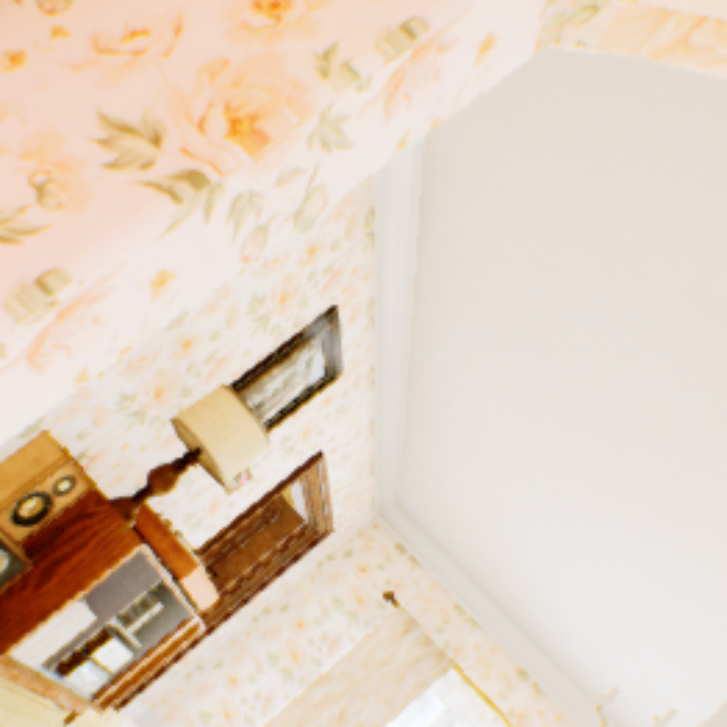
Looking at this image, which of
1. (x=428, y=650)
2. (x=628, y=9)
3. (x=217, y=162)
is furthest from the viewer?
(x=428, y=650)

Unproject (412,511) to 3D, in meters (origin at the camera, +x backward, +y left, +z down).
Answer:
(-8.41, -0.45, 1.46)

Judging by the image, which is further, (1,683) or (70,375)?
(1,683)

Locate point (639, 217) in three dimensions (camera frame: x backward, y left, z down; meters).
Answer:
(-3.62, -1.06, -0.53)

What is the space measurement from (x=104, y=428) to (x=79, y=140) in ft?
9.38

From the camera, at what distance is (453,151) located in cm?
434

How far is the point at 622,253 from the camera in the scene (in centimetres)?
382

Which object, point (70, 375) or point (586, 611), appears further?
point (586, 611)

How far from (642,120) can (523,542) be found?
3.99 m

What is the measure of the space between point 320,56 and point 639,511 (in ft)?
12.8

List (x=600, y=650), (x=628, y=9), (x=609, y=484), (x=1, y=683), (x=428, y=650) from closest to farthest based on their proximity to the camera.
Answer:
(x=628, y=9) → (x=1, y=683) → (x=609, y=484) → (x=600, y=650) → (x=428, y=650)

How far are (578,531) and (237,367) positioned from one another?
2.52 meters

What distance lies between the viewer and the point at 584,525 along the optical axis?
5.65 meters

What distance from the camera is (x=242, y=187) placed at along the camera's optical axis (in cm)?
166

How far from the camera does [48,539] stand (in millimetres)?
3832

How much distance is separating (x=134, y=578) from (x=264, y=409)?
1.35 metres

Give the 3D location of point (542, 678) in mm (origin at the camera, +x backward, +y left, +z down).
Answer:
(-7786, -1608, 2871)

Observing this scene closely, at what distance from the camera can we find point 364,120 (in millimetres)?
1800

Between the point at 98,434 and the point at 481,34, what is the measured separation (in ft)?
9.89

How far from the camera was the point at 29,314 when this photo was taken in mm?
1473

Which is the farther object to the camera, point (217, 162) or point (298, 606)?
point (298, 606)

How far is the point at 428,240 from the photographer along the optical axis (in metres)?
5.02

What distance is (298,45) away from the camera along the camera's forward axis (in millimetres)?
1738
